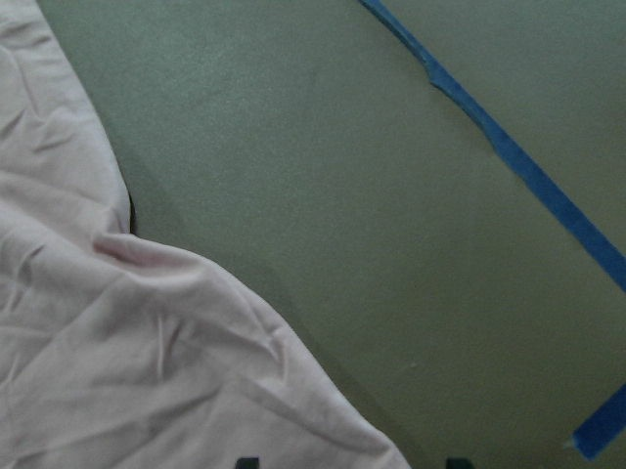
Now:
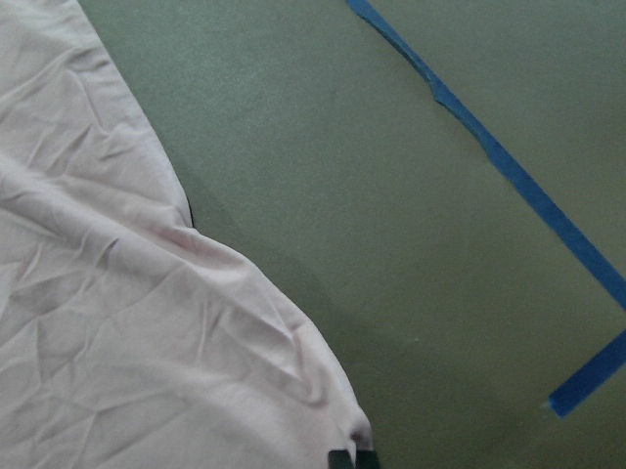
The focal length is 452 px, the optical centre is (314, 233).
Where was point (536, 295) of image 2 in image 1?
[554, 310]
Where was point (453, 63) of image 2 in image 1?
[451, 43]
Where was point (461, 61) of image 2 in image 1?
[460, 40]
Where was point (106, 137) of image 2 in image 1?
[41, 124]
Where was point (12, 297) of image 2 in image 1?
out of view
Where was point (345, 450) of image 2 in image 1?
out of view
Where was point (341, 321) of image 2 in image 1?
[322, 344]
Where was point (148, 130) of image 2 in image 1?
[90, 116]
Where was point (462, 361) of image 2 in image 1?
[468, 390]
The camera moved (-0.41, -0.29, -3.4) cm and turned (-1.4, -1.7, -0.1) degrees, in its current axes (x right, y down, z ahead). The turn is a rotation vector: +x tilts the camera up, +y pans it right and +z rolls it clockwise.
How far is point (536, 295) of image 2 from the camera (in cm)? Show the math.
Match in image 1: (554, 310)
Lens distortion: small
Corrected for the turn = (554, 310) rotated by (1.4, 1.7, 0.1) degrees = (570, 300)
Parallax in x = 570 - 536 = 34 px
Pixels from centre = 570 - 314 = 256 px
Depth = (focal length * move right - pixels from centre * move ahead) / parallax = (452 * (-0.41) - 256 * (-3.4)) / 34 = (-185.32 - (-870.4)) / 34 = 685.08 / 34 = 20.1 cm
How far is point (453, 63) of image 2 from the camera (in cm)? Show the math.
Match in image 1: (451, 43)
Lens distortion: small
Corrected for the turn = (451, 43) rotated by (1.4, 1.7, 0.1) degrees = (468, 28)
Parallax in y = 28 - 63 = -35 px
Pixels from centre = 28 - 233 = -205 px
Depth = (focal length * move down - pixels from centre * move ahead) / parallax = (452 * (-0.29) - (-205) * (-3.4)) / (-35) = (-131.08 - 697) / (-35) = -828.08 / (-35) = 23.7 cm
